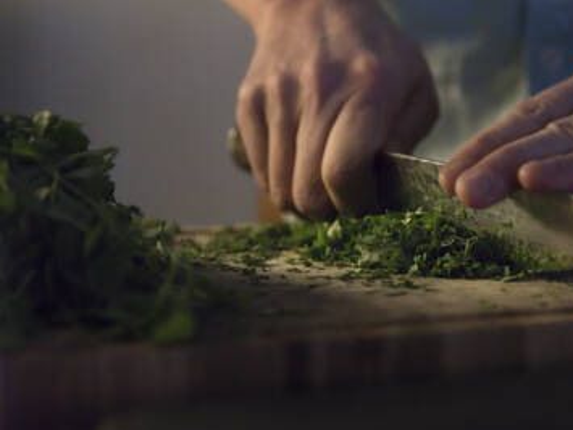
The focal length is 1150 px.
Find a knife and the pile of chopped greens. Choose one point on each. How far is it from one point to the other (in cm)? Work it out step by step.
Knife: pixel (509, 215), depth ≈ 54.9 cm
Pile of chopped greens: pixel (393, 248), depth ≈ 56.8 cm
Offset in the image plane ≈ 5.8 cm
Depth offset = 56.8 − 54.9 = 1.9 cm
Distance = √(offset in the image plane² + depth offset²) = √(5.8² + 1.9²) = 6.1 cm
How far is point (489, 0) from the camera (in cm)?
83.5
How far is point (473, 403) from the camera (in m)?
0.432
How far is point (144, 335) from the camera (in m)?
0.431
